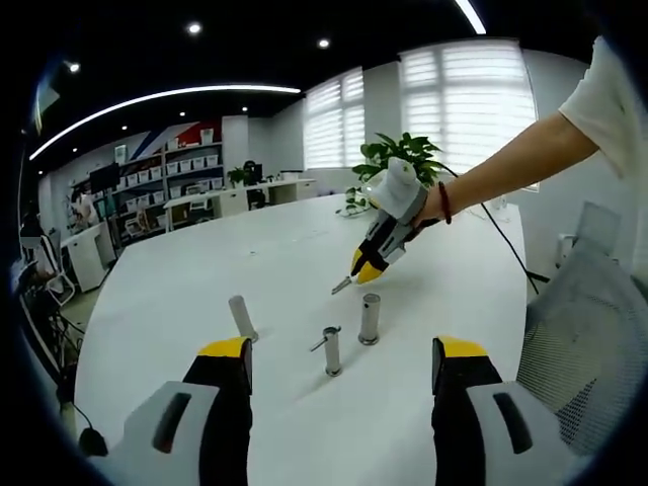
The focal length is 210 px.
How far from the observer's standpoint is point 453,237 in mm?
602

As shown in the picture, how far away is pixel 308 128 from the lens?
157.85 inches

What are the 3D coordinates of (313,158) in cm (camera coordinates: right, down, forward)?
(-52.0, -182.5, 412.3)

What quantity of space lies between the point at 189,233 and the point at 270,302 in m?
0.688

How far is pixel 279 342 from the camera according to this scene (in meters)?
0.249

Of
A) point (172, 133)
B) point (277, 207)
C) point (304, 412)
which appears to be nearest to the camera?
point (304, 412)

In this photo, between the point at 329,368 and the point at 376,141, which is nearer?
the point at 329,368

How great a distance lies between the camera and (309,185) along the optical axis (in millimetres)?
3381

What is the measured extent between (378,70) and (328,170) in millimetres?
2066

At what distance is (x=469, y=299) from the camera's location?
0.310m

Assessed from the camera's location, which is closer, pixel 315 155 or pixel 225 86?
pixel 225 86

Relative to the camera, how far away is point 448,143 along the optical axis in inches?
82.79

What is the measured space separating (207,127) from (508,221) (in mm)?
5891

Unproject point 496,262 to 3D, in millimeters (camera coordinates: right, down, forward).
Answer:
(392, 39, 426)

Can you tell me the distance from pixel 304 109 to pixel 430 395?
499.5 centimetres

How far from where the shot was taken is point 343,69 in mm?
2831

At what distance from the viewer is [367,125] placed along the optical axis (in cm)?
285.4
